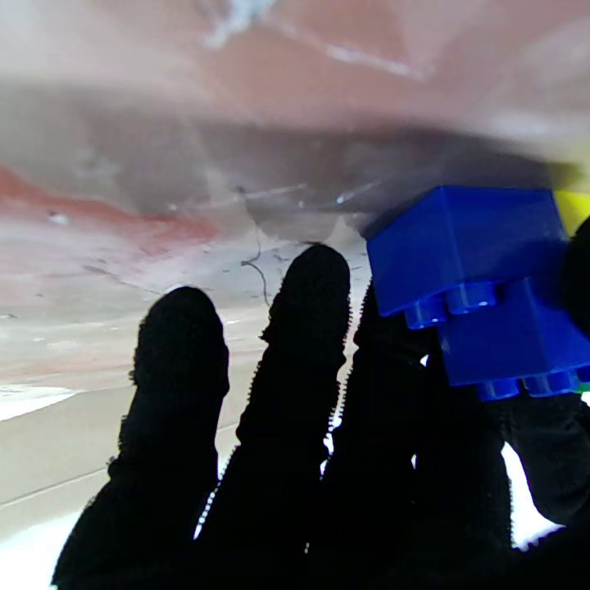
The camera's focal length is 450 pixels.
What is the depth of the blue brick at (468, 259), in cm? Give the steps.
Physical span ≈ 4.3 cm
Opposite edges: (442, 186), (517, 393)
Span in the image = sqrt((517 - 442)^2 + (393 - 186)^2) = 220 px
Depth = focal length * physical span / span in the image = 450 * 4.3 / 220 = 8.8 cm
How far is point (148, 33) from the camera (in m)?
0.042
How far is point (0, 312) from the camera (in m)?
0.119
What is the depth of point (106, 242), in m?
0.085
